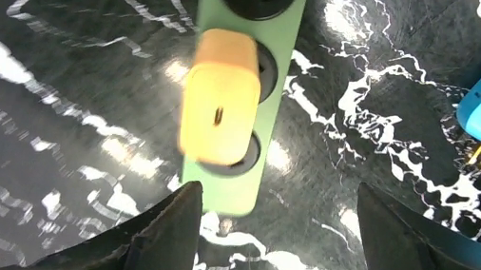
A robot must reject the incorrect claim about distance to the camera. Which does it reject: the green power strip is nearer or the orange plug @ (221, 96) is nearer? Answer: The green power strip is nearer
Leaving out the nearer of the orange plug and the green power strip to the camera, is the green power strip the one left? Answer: Yes
